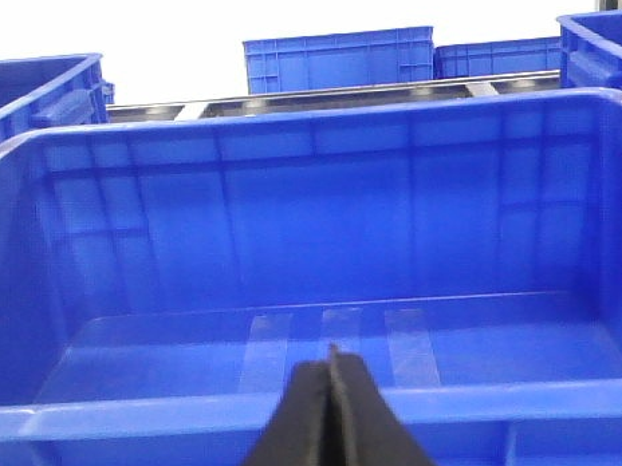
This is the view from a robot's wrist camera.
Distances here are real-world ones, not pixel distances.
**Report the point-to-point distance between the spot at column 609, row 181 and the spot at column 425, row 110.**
Approximately 133 millimetres

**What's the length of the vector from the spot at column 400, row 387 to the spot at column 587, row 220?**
Approximately 187 millimetres

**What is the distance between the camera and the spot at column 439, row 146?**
Approximately 470 millimetres

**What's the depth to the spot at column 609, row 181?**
Approximately 450 millimetres

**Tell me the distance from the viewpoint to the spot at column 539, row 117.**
Approximately 461 millimetres

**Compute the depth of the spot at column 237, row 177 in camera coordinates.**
Approximately 485 millimetres

